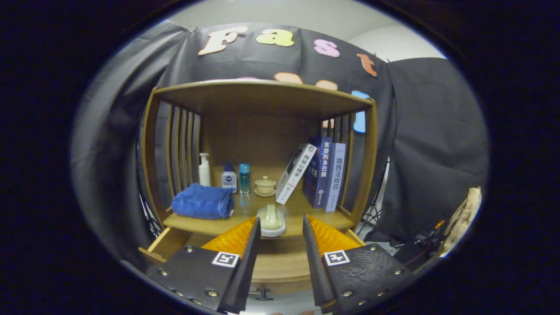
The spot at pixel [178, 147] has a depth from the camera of 368 mm.
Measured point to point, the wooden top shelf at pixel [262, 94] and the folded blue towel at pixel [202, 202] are 363 mm apart.
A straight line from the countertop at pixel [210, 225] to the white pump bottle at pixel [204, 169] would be 271 mm long.
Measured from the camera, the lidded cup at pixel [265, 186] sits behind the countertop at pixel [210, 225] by 212 mm.
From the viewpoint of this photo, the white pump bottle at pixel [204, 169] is 503 mm away.
